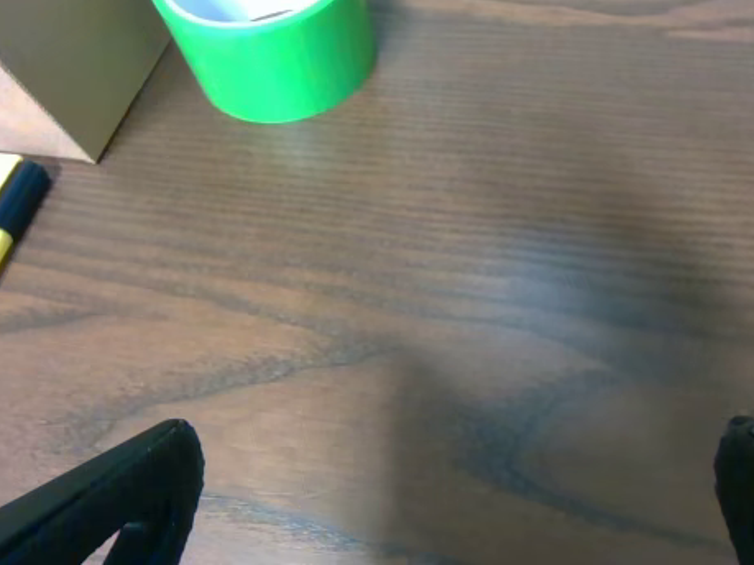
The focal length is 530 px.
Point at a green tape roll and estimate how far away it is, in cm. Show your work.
Location: (273, 38)
Opposite edges: (181, 48), (373, 48)
Apparent span = 373 − 181 = 192 px
Actual span ≈ 8.2 cm
Depth = focal length × actual span / apparent span = 530 × 8.2 / 192 = 22.6 cm
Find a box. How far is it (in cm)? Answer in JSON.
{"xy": [51, 40], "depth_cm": 20.4}
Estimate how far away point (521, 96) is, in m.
0.250
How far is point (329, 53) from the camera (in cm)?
22.7
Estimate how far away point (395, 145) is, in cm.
23.7
